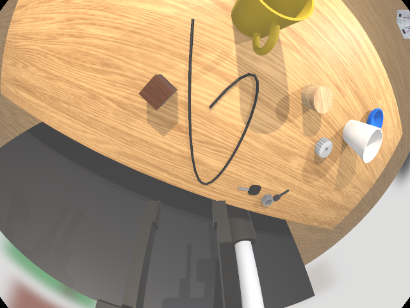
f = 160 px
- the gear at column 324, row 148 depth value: 258 millimeters
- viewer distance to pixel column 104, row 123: 244 millimeters
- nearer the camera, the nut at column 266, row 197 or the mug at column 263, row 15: The mug
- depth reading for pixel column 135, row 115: 241 millimeters
